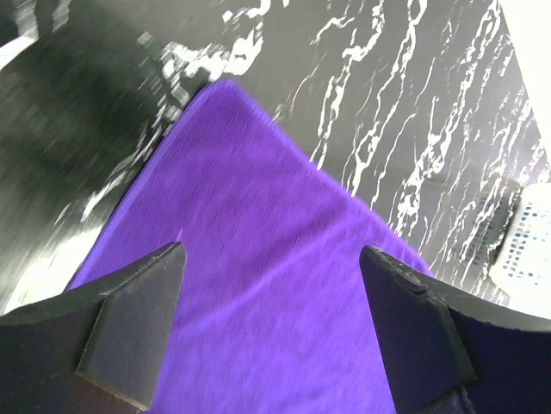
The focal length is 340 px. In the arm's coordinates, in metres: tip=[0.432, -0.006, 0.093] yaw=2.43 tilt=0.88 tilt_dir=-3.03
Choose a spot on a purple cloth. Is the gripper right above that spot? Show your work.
Purple cloth: pixel (272, 335)
Going straight down, the gripper lands at: (190, 213)
Offset right in the image ≈ 0.070 m
Offset up in the image ≈ -0.121 m
Image right, in the arm's axes = (cos(yaw), sin(yaw)) = (cos(2.43), sin(2.43)) = (-0.757, 0.653)
Image up, in the arm's axes = (-sin(yaw), cos(yaw)) = (-0.653, -0.757)
Move = offset right × image right + offset up × image up = 0.070 × (-0.757, 0.653) + (-0.121) × (-0.653, -0.757) = (0.026, 0.137) m
Target = tip + move = (0.432, -0.006) + (0.026, 0.137) = (0.458, 0.131) m
Distance to move = √(0.026² + 0.137²) = 0.139 m
Lined up (within 0.02 m)? 0.139 ≥ 0.02, so no
